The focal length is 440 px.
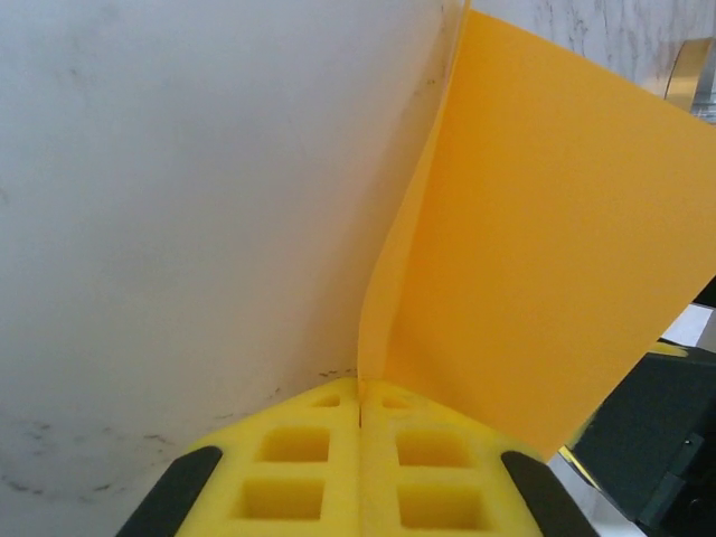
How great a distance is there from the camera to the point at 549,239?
10.9 cm

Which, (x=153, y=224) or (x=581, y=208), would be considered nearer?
(x=153, y=224)

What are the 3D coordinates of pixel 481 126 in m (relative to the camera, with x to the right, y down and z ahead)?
(0.032, -0.036, 0.113)

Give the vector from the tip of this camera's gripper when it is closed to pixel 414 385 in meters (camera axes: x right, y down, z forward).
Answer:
(0.015, 0.003, 0.025)

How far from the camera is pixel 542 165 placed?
10.8 centimetres

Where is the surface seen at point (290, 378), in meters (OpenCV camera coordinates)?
(-0.015, 0.025, 0.097)

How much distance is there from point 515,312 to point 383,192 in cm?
4.6

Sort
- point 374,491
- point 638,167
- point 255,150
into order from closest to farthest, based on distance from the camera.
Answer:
point 374,491
point 255,150
point 638,167

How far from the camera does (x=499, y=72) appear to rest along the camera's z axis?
0.111 metres

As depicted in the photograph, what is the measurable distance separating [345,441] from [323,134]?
0.193 feet

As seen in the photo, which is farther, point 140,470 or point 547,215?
point 547,215

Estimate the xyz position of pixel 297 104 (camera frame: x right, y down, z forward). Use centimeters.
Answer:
(-1.1, -3.1, 8.3)

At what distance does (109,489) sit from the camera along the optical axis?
7.0cm

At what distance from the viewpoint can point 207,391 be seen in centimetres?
8.1

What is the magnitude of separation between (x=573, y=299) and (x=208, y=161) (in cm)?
9.0

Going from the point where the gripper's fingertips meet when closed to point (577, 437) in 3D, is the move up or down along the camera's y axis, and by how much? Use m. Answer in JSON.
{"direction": "down", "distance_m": 0.025}

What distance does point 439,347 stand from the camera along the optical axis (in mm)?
118

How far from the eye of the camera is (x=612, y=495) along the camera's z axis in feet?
0.459

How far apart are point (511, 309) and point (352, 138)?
0.059 m

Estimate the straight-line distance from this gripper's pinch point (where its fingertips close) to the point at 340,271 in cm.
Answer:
3.0

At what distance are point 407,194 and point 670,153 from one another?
0.061 meters

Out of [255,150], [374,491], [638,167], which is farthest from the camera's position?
[638,167]

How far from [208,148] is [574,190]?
8.5 cm

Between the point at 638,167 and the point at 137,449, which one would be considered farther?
the point at 638,167

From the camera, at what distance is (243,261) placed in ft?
0.267

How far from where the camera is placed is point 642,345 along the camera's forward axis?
10.8 cm

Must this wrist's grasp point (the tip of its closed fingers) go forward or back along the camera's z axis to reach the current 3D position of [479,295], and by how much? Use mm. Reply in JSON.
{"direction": "forward", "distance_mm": 20}
